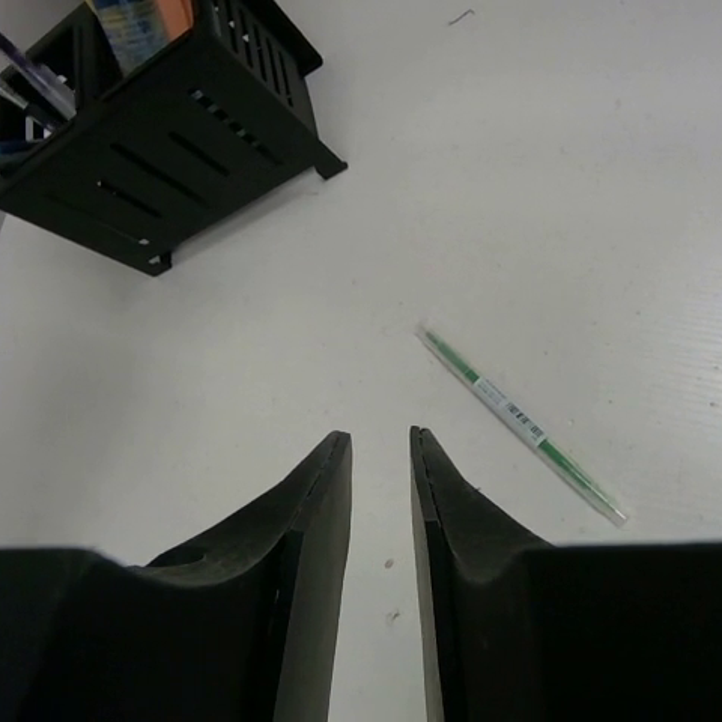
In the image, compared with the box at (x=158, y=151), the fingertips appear lower.
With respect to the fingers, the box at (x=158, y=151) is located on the left.
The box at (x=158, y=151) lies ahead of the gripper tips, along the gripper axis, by 247 millimetres.
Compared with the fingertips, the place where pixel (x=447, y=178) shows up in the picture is higher.
